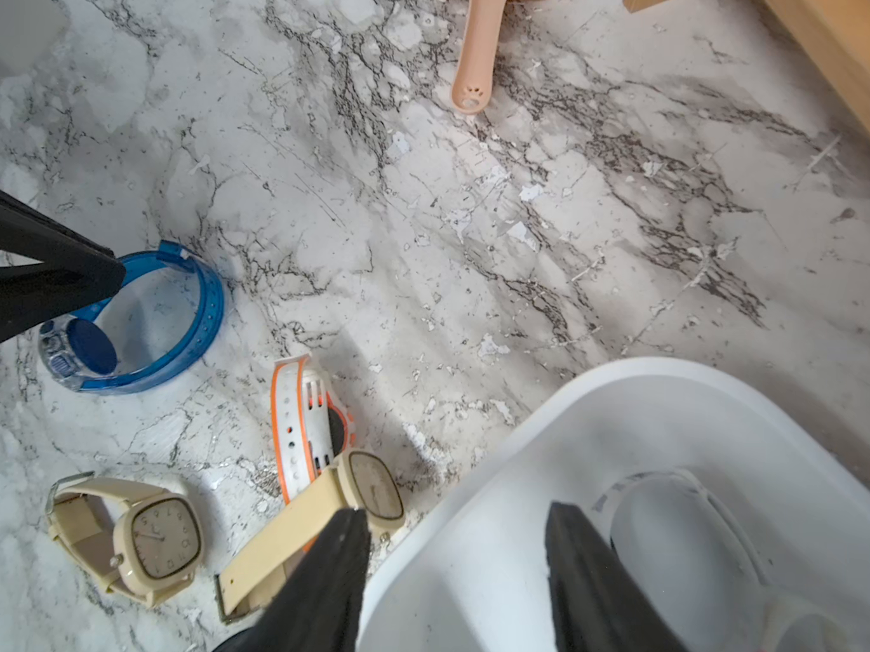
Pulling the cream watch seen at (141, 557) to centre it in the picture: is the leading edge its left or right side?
right

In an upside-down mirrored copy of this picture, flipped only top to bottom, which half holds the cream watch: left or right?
left

